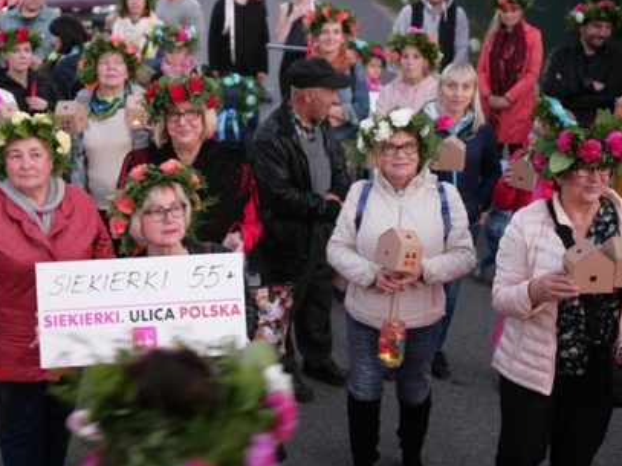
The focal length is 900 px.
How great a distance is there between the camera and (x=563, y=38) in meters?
17.6

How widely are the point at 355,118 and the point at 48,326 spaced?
395cm

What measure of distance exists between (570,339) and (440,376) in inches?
91.3

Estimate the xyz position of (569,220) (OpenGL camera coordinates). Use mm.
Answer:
(1071, 51, -3906)

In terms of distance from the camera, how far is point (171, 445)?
5.76ft

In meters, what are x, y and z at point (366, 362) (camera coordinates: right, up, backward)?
(0.27, -0.64, -4.48)

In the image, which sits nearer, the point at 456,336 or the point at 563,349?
the point at 563,349

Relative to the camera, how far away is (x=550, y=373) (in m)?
3.88

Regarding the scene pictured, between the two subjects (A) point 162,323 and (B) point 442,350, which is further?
(B) point 442,350

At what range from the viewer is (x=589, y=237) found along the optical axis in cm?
392

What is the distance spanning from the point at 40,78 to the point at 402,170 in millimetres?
3610

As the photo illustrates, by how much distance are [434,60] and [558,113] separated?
8.21 feet

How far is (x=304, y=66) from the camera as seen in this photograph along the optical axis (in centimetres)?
497

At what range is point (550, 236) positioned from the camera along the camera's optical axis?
152 inches

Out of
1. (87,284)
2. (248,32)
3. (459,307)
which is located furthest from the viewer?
(248,32)

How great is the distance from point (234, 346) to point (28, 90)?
16.6 ft

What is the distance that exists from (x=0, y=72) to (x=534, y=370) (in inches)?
182

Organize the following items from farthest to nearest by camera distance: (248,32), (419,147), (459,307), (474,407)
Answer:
(248,32)
(459,307)
(474,407)
(419,147)

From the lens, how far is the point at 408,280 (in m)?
4.21

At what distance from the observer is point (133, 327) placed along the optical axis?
143 inches

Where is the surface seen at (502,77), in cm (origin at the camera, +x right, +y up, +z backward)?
(169, 139, -827)

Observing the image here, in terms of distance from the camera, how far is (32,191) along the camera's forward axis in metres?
3.91

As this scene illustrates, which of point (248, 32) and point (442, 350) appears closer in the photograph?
point (442, 350)
